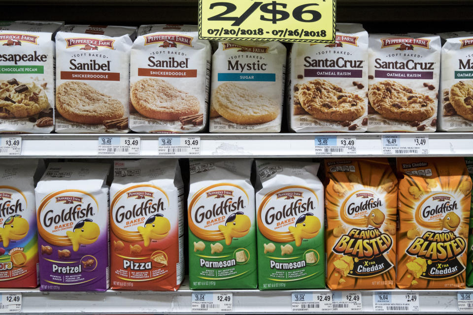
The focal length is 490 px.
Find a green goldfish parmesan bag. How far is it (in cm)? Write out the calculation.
Position in the image: (221, 225)
Opposite edges: (219, 160), (223, 288)
Apparent span = sqrt((223 - 219)**2 + (288 - 160)**2) = 128 px
True span ~ 22.5 cm
Depth = focal length * true span / apparent span = 490 * 22.5 / 128 = 86.1 cm
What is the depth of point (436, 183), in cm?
85.7
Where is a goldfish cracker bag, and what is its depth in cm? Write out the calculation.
Position in the image: (147, 225)
Opposite edges: (146, 289), (147, 160)
Apparent span = sqrt((147 - 146)**2 + (289 - 160)**2) = 129 px
True span ~ 22.5 cm
Depth = focal length * true span / apparent span = 490 * 22.5 / 129 = 85.5 cm
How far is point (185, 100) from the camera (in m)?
0.835
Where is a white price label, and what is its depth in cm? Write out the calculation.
Position in the image: (405, 144)
Opposite edges: (382, 143), (428, 144)
Apparent span = sqrt((428 - 382)**2 + (144 - 143)**2) = 46 px
True span ~ 7.7 cm
Depth = focal length * true span / apparent span = 490 * 7.7 / 46 = 82.0 cm
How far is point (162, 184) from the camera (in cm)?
85.7
